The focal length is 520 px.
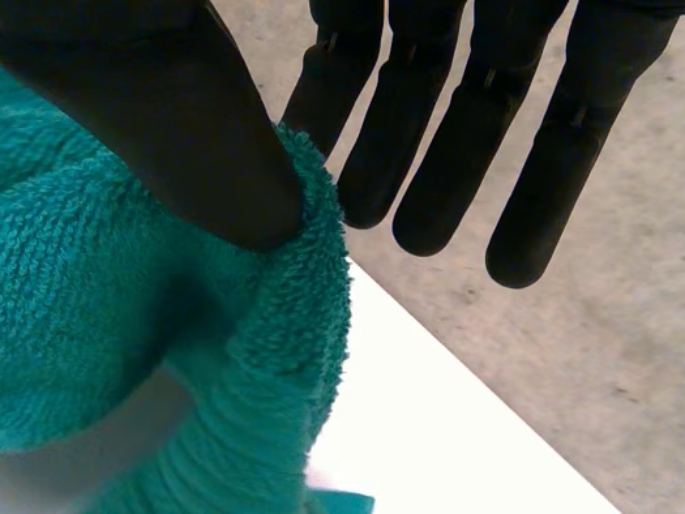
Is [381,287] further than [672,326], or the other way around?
[381,287]

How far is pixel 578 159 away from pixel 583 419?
0.57 meters

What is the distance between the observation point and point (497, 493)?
46.3cm

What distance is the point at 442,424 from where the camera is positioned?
0.51 metres

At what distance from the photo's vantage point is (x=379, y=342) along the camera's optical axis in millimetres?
564

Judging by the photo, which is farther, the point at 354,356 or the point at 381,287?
the point at 381,287

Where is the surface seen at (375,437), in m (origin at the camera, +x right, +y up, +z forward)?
(0.028, -0.152, 0.427)

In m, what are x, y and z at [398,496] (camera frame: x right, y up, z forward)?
(0.043, -0.183, 0.385)

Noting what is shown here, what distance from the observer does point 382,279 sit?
27.38 inches

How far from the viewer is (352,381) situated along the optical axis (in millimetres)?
476

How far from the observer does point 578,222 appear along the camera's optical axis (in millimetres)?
574

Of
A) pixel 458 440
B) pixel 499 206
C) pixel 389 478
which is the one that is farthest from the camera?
pixel 499 206

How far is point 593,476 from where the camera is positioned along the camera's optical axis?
1.936 ft

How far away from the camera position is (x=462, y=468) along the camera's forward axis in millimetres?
463

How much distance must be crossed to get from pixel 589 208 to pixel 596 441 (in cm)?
27.2

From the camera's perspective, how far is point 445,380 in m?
0.59

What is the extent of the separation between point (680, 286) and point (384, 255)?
13.53 inches

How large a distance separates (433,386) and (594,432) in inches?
8.10

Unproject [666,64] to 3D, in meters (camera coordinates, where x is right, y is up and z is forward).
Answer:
(0.332, 0.198, 0.519)

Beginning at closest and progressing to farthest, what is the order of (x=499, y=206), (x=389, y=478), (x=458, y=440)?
(x=389, y=478) → (x=458, y=440) → (x=499, y=206)

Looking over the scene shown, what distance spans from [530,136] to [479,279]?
0.18m

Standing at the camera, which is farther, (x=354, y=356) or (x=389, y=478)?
(x=354, y=356)

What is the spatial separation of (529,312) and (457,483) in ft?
0.81
